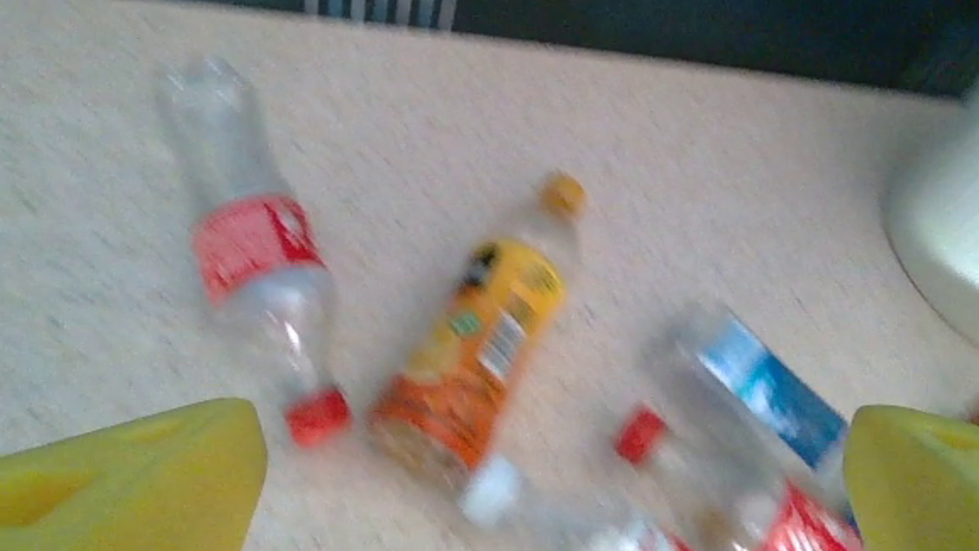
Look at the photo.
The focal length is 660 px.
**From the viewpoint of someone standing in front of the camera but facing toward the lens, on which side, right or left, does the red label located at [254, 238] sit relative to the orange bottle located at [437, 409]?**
Right

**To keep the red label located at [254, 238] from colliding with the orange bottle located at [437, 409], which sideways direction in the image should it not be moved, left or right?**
Right

